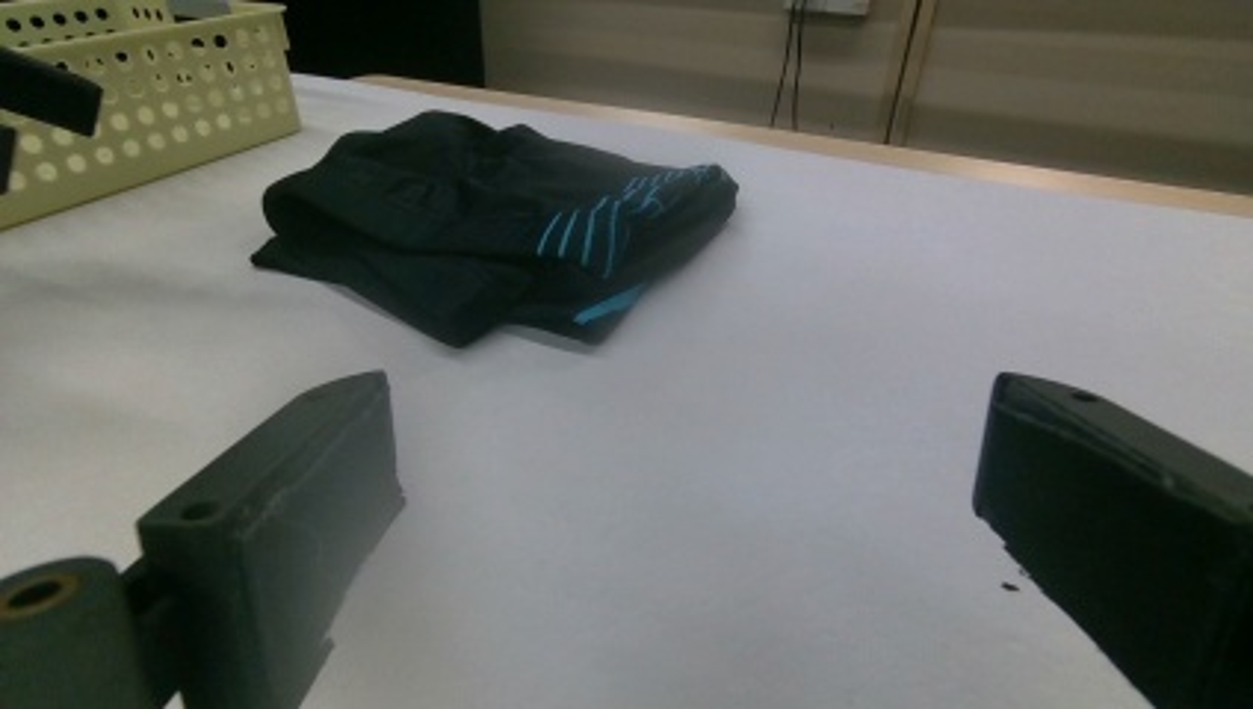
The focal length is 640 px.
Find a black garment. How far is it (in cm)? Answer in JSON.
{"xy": [489, 228], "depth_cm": 26.8}
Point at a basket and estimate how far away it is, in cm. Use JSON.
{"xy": [193, 78], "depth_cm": 39.7}
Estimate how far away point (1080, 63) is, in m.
1.194
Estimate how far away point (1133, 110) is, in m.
1.194
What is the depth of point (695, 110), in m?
1.503
